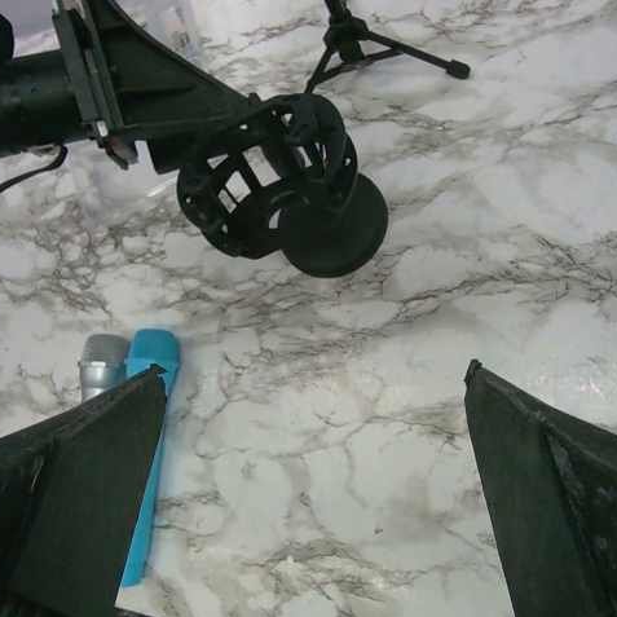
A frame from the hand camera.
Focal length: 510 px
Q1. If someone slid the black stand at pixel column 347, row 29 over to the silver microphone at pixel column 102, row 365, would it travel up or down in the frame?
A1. Down.

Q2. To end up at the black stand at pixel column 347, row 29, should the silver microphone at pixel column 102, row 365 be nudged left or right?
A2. Right.

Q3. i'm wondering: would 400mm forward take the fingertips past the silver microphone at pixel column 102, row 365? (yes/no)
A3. Yes.

